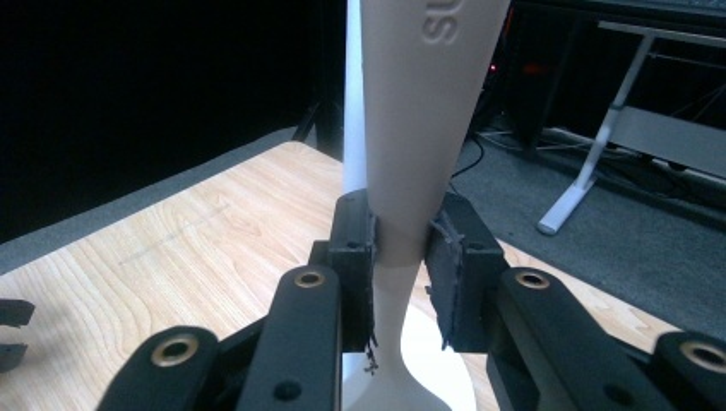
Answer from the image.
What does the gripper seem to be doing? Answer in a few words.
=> Gripping a white utensil-like object
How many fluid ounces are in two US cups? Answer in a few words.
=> 16 US fluid ounces
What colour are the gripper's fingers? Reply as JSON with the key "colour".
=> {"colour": "black"}
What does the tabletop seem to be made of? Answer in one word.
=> Wood
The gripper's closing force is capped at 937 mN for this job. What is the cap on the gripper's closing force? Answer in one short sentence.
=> The closing force is capped at 937 mN.
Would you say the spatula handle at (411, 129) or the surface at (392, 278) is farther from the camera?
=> The surface at (392, 278) is further away.
